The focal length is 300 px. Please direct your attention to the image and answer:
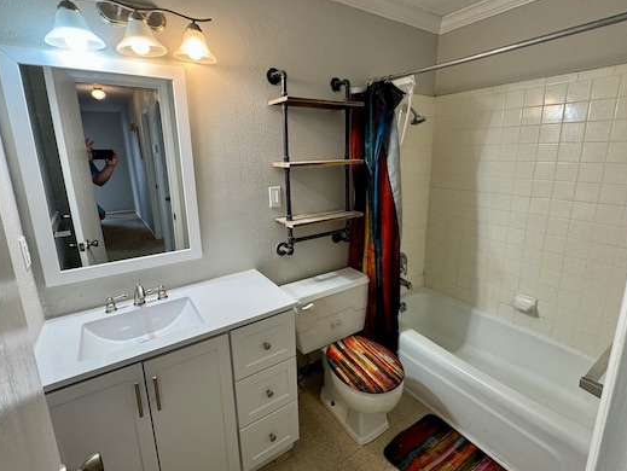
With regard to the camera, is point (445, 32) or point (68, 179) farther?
point (445, 32)

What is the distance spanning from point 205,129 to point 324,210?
0.81m

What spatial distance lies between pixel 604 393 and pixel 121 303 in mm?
1569

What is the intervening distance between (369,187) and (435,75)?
3.60 feet

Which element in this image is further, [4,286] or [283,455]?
[283,455]

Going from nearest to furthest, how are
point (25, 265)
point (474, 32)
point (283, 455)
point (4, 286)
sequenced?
point (4, 286) → point (25, 265) → point (283, 455) → point (474, 32)

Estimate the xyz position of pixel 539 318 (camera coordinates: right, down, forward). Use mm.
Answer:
(1400, 504, 1897)

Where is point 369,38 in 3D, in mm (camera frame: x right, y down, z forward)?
(337, -1199, 1768)

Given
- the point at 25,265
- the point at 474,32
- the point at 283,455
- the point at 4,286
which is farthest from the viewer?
the point at 474,32

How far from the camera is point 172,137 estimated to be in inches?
54.1

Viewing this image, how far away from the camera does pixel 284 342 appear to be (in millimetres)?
1375

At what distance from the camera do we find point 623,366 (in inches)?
13.5

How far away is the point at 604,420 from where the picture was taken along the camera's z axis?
0.37m

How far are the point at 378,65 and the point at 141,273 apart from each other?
5.87 ft

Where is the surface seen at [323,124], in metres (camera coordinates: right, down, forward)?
(0.06, -0.65, 1.74)

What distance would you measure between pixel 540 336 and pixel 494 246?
0.59m

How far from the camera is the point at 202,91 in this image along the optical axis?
1375mm

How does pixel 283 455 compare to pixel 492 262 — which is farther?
pixel 492 262

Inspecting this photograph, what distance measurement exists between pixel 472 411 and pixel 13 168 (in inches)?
89.3

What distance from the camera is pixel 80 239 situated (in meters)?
1.30

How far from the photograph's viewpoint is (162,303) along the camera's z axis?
1372 mm

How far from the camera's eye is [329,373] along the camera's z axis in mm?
1823

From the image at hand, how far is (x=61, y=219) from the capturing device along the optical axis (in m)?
1.25
